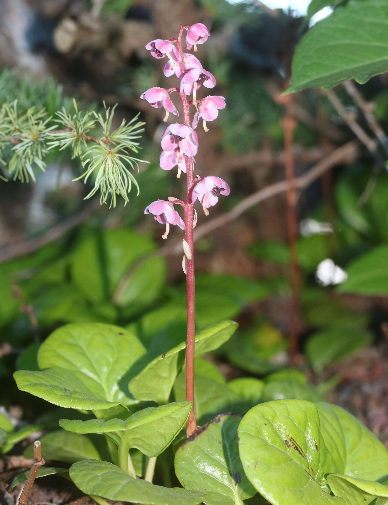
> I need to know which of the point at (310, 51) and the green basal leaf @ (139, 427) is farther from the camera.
The point at (310, 51).
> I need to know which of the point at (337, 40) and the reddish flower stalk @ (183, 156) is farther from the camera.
The point at (337, 40).
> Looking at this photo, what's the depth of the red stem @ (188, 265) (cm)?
29.3 centimeters.
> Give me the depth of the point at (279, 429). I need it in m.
0.294 meters.
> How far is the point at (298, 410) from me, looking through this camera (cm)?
30.1 centimeters.
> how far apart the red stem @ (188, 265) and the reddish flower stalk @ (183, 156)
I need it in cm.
5.4 centimeters.
